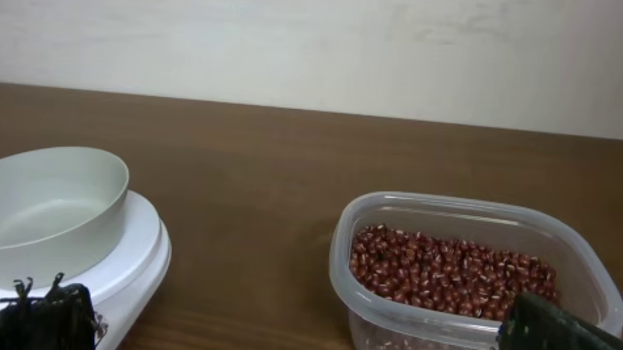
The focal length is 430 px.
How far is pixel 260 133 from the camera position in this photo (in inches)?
22.12

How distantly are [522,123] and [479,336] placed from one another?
0.460m

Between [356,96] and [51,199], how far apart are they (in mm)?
411

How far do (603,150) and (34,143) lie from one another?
0.724 metres

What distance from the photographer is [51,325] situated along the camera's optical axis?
0.079 meters

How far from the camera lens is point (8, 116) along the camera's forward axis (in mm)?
581

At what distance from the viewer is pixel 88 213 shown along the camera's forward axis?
1.094ft

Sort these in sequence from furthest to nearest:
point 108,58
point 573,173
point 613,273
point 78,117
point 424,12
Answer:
point 108,58, point 78,117, point 424,12, point 573,173, point 613,273

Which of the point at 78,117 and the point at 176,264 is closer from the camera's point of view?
the point at 176,264

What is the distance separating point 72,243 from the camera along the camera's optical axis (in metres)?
0.258

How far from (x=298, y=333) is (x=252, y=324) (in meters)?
0.033

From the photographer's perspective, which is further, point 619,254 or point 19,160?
point 619,254

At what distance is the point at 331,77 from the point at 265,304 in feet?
1.232

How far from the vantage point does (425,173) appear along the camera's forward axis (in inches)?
19.30

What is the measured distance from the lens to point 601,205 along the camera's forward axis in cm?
44.8

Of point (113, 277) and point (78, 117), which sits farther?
point (78, 117)

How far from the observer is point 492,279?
284mm

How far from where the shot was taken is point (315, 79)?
0.610m

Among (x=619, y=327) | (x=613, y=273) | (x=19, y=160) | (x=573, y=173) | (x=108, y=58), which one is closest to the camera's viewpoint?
(x=619, y=327)

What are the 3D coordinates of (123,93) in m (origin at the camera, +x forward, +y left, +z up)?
(0.664, 0.298, 0.129)

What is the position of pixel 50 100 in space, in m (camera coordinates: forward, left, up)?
(0.633, 0.397, 0.114)

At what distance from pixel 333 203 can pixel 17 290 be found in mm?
270

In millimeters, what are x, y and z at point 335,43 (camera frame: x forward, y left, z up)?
(578, -32, 181)
